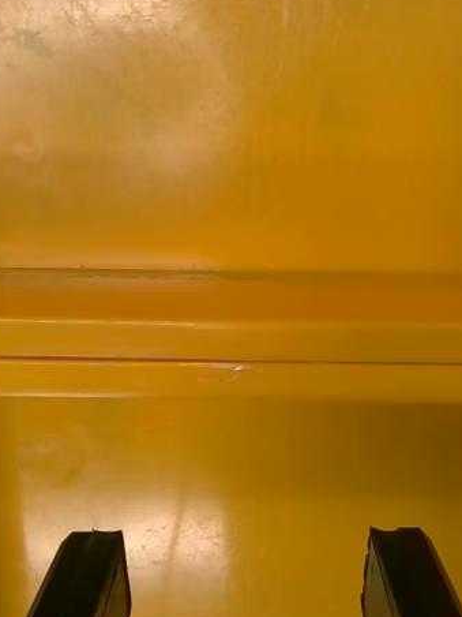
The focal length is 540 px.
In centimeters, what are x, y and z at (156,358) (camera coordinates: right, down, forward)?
(-2.7, 1.8, 19.8)

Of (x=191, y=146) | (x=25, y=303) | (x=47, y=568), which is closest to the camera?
(x=25, y=303)

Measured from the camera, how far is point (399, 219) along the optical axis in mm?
242

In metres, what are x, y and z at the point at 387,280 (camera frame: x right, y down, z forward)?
(0.073, -0.013, 0.246)

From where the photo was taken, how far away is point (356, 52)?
224 millimetres

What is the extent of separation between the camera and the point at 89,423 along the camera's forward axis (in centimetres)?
27.5

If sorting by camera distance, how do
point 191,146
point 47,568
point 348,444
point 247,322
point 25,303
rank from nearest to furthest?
point 247,322
point 25,303
point 191,146
point 348,444
point 47,568

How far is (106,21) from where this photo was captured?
0.226m

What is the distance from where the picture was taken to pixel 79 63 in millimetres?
231

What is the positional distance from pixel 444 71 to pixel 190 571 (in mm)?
280

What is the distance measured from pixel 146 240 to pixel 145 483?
0.127 meters

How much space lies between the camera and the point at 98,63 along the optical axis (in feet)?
0.757

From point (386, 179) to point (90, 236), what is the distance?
138 millimetres

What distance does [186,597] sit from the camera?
30.0 centimetres

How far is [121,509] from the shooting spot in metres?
0.287

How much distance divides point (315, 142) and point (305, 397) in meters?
0.113

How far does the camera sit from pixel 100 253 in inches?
9.95

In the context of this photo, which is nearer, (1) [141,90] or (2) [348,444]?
(1) [141,90]

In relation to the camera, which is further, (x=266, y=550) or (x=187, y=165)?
(x=266, y=550)

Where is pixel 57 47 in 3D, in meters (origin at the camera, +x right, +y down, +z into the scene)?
(-0.075, -0.113, 0.230)

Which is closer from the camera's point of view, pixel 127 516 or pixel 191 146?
pixel 191 146

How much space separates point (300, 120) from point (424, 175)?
6.1 cm

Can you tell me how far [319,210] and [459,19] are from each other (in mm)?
99
